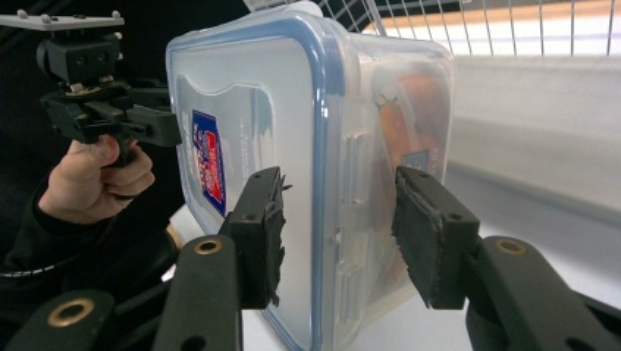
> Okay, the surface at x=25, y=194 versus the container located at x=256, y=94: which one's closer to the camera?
the container located at x=256, y=94
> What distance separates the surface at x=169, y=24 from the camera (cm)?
108.0 cm
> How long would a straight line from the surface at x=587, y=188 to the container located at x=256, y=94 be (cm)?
23.7 cm
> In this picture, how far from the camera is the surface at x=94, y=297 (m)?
0.057 m
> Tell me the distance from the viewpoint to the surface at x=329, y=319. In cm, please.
10.2 cm
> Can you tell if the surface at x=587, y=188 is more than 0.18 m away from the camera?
yes
